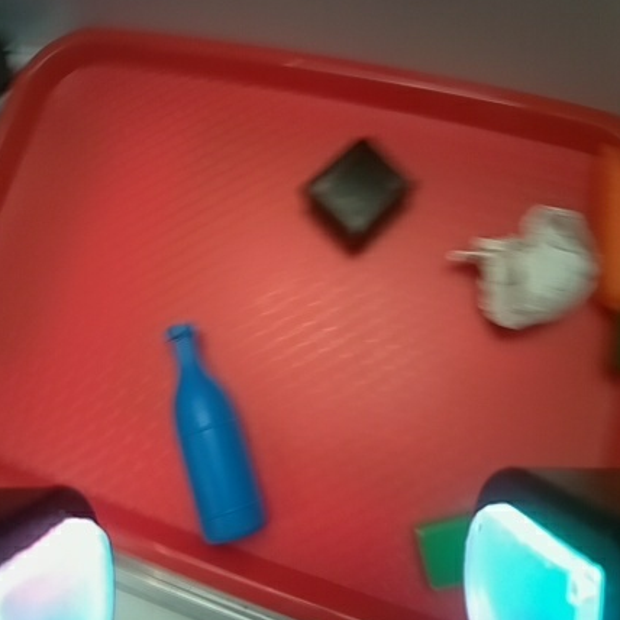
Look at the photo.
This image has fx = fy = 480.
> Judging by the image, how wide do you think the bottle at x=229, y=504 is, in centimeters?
3.1 centimeters
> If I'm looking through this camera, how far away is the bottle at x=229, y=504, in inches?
9.2 inches
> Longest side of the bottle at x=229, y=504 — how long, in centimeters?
11.3 centimeters
